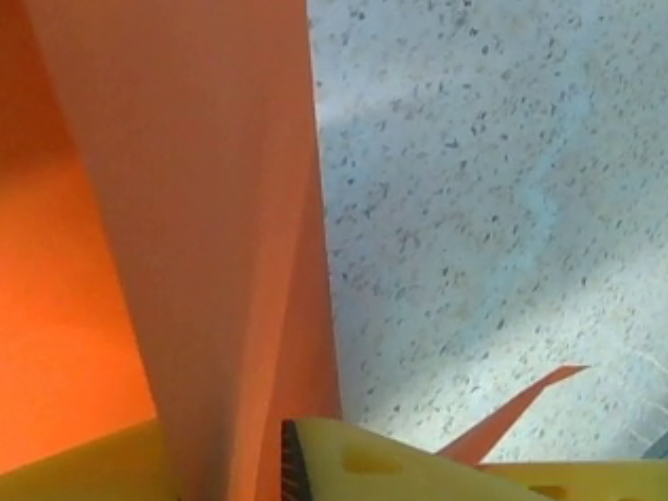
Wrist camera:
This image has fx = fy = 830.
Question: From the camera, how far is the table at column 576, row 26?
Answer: around 21.3 centimetres

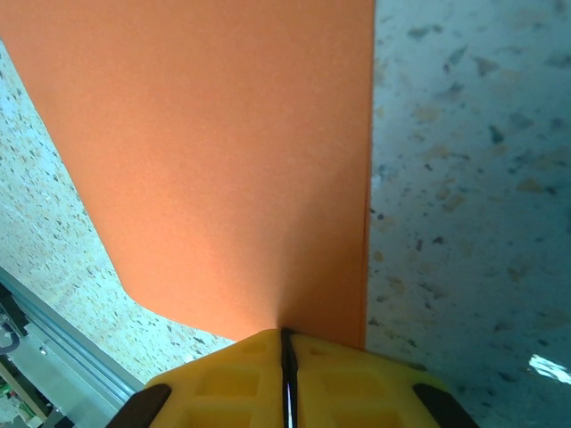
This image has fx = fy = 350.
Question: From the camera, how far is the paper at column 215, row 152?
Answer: around 7.1 centimetres

